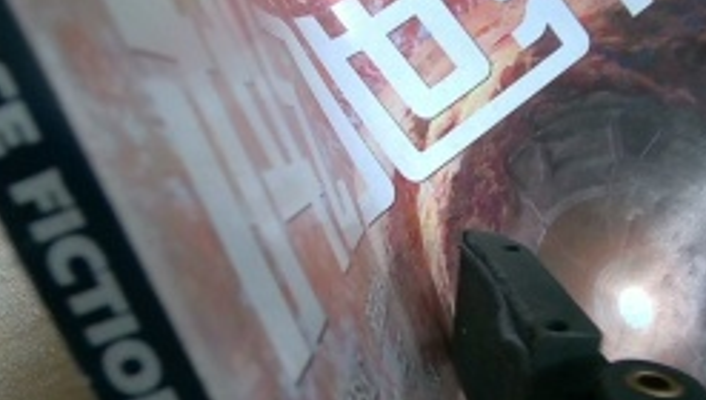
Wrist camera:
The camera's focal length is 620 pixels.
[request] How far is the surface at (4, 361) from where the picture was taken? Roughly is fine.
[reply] That's 9cm.
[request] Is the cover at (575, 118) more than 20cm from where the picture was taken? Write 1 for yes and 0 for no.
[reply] 0
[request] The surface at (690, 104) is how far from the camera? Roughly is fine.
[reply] Around 14cm.
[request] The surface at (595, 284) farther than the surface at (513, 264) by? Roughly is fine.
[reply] Roughly 4cm farther from the camera.
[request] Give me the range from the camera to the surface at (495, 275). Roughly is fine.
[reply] 9cm.
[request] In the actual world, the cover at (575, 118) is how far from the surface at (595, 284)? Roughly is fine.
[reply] 4cm or so.
